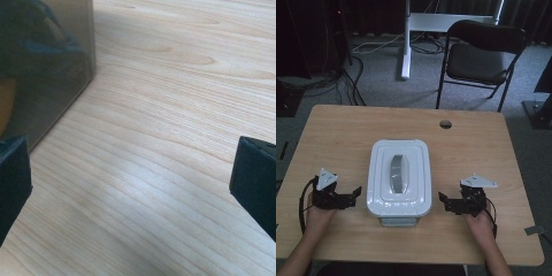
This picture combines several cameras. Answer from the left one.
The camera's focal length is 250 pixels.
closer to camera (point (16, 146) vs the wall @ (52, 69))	point (16, 146)
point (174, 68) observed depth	228 mm
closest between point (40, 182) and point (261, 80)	point (40, 182)
